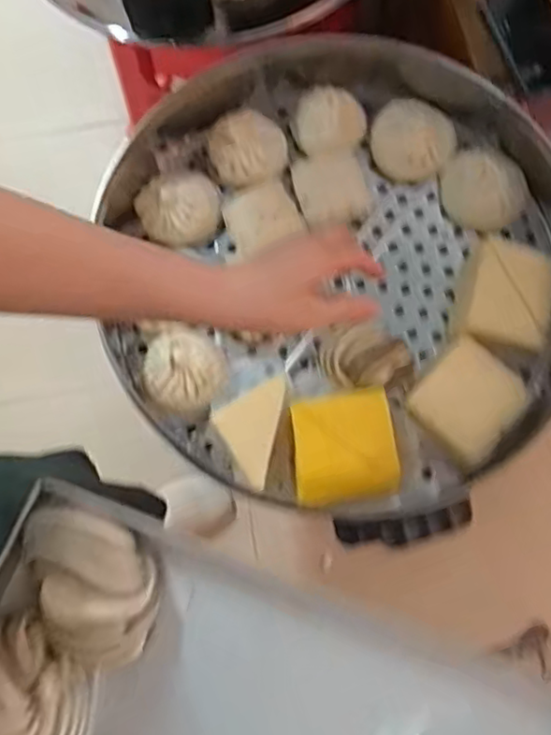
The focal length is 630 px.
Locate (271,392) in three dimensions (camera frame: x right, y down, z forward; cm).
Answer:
(-0.3, 2.3, 63.5)

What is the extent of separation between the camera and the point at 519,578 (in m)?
1.581

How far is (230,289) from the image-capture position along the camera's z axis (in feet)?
1.361

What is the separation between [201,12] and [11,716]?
627 mm

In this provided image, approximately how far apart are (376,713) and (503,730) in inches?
2.79

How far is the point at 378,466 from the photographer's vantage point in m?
0.618

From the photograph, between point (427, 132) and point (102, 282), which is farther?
point (427, 132)

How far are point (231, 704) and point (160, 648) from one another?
0.055m

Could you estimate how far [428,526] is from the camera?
0.627m

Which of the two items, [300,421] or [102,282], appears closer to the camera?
[102,282]

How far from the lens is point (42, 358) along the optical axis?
1.353 m

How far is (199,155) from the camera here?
759 millimetres

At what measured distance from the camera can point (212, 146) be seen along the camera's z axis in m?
0.723

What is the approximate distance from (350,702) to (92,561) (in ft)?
0.565

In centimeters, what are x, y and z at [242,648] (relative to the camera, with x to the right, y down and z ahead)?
(-1.9, 17.3, 41.5)

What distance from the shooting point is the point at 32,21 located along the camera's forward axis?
163.8 cm

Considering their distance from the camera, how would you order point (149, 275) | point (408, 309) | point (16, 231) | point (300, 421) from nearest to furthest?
point (16, 231) → point (149, 275) → point (300, 421) → point (408, 309)

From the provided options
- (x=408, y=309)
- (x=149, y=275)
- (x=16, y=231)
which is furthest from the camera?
(x=408, y=309)

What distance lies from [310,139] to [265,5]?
0.164 m

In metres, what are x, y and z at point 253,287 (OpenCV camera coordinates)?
(-0.015, -0.054, 0.420)

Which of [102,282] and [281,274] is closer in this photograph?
[102,282]

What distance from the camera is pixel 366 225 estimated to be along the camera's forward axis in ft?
2.377

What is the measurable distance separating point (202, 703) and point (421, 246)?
20.05 inches
